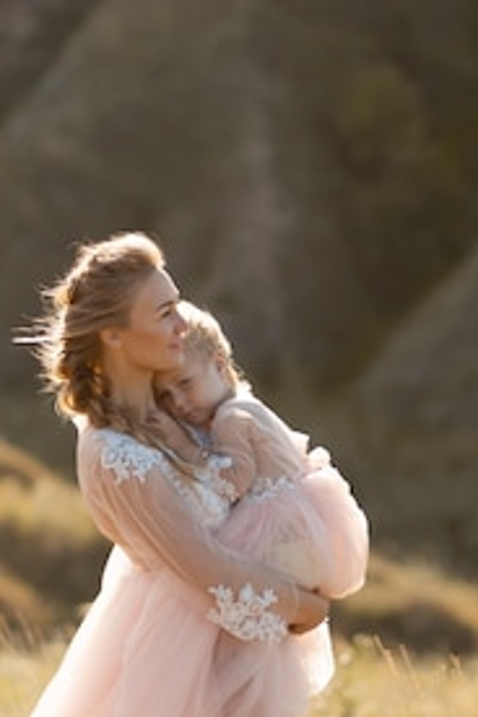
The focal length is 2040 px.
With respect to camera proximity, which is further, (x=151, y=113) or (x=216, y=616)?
(x=151, y=113)

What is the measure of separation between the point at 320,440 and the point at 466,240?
7479 millimetres

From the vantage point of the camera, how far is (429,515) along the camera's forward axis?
29.7 meters

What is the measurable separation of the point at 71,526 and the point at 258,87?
1980 centimetres

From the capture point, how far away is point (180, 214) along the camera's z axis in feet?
127

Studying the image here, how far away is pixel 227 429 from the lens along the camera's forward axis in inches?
207

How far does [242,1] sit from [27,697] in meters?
33.5

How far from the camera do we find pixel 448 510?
30.0 meters

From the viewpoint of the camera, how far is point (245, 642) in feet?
17.1

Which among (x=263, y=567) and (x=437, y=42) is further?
(x=437, y=42)

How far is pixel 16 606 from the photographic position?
62.0 ft

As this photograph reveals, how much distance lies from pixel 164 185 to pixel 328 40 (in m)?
4.89

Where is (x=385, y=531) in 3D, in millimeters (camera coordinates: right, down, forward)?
(2075, 2444, 28906)

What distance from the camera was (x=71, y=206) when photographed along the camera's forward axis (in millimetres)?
38961

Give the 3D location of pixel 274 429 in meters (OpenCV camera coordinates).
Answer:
(0.09, 0.18, 5.28)

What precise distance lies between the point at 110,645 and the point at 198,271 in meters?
32.8

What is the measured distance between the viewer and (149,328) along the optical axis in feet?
17.0

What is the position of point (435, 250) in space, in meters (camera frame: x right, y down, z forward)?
(3.76, -2.06, 39.39)

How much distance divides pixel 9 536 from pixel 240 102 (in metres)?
20.1

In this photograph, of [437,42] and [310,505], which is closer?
[310,505]

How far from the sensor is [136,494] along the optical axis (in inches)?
199
